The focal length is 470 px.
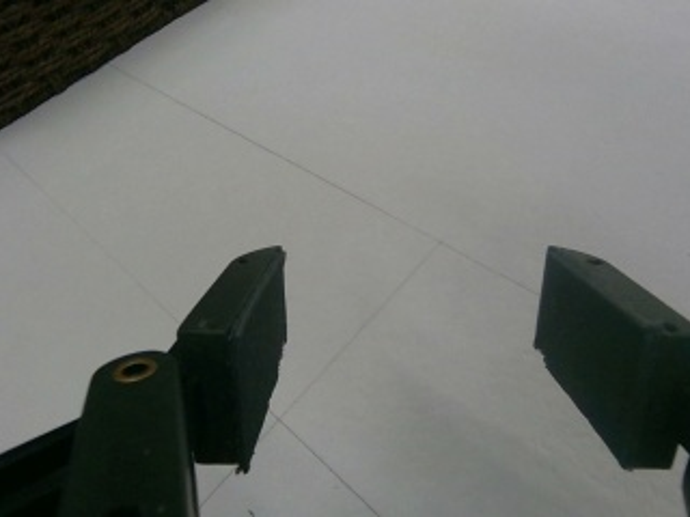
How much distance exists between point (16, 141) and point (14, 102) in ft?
0.097

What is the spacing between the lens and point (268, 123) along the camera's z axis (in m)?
0.261

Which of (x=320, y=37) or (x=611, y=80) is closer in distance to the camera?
(x=611, y=80)

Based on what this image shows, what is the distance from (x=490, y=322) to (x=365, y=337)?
0.046m

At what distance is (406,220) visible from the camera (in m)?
0.201

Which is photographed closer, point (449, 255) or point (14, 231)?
point (449, 255)

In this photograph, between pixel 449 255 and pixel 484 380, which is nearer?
pixel 484 380

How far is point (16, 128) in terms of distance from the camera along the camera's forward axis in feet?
1.020

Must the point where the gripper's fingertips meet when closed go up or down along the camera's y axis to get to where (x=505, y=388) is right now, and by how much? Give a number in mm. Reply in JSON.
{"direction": "down", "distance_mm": 36}

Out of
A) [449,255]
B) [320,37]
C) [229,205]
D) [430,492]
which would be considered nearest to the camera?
[430,492]

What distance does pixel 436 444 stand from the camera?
5.73 inches

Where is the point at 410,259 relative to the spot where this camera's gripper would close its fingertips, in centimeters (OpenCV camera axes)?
(1.2, -0.6, 7.7)

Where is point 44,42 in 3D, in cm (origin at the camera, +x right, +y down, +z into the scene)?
(-19.2, -13.9, 30.8)

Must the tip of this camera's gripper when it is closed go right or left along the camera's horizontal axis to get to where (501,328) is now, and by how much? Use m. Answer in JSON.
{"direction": "right", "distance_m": 0.041}

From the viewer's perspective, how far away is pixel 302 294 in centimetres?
19.0

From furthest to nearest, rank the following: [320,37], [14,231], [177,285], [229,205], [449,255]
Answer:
[320,37]
[14,231]
[229,205]
[177,285]
[449,255]

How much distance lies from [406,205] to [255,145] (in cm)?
9.5

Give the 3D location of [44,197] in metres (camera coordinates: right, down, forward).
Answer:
(-0.164, -0.034, 0.264)

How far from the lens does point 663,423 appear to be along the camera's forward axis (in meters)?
0.067

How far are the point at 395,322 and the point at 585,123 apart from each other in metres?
0.133

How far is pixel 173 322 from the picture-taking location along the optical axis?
196 mm

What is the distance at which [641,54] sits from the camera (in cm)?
23.2

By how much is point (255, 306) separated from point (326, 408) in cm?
9.2

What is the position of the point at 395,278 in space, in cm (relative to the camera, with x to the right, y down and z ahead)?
(2.0, 0.8, 18.5)

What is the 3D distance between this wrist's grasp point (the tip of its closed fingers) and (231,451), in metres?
0.055

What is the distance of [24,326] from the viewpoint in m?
0.211

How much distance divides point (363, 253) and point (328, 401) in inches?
2.49
